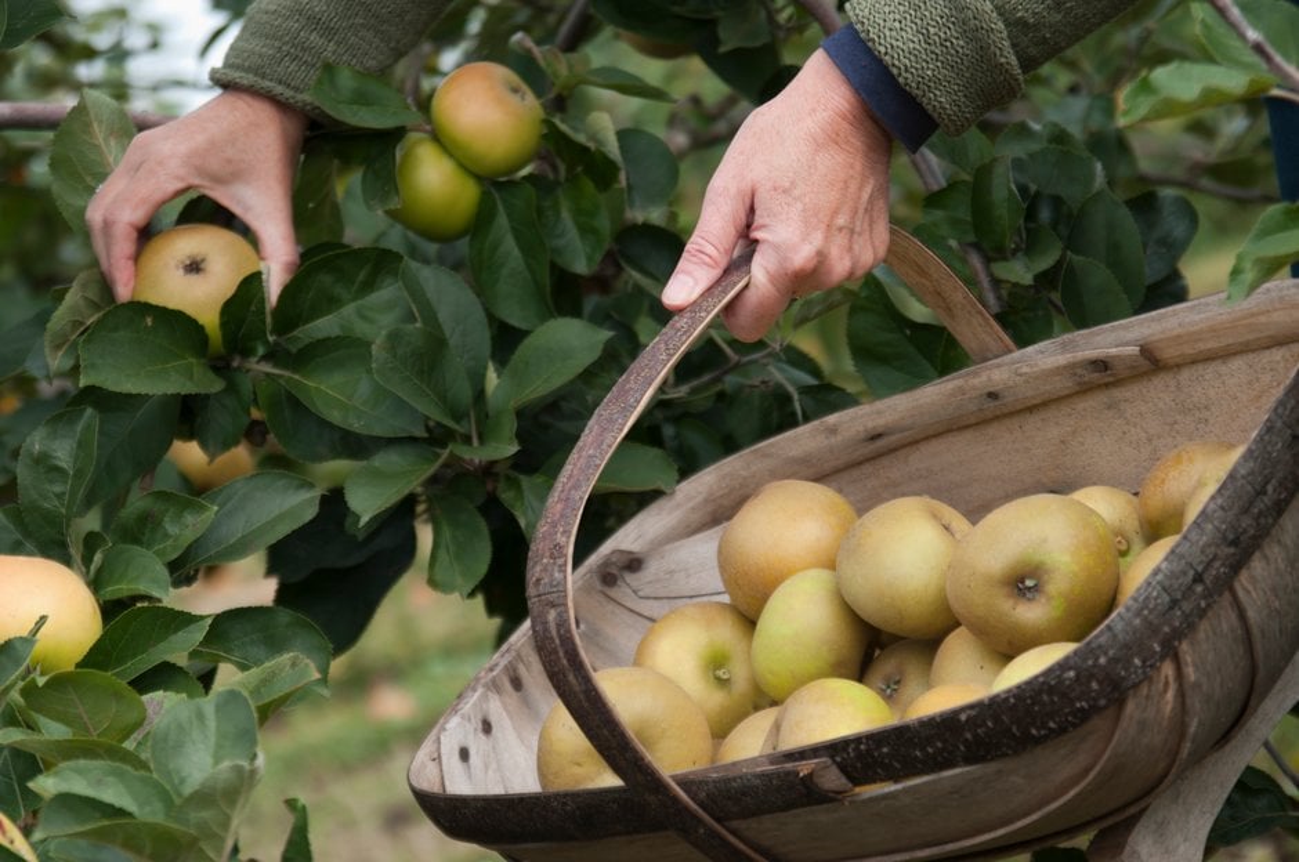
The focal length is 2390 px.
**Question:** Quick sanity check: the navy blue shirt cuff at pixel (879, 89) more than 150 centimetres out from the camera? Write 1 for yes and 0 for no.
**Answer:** 0

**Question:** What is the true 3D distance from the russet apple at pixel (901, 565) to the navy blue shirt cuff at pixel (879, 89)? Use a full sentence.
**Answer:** The real-world distance between the russet apple at pixel (901, 565) and the navy blue shirt cuff at pixel (879, 89) is approximately 22.9 centimetres.

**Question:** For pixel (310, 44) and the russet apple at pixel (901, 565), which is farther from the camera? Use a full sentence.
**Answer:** Comparing pixel (310, 44) with the russet apple at pixel (901, 565), the object at greater depth is pixel (310, 44).

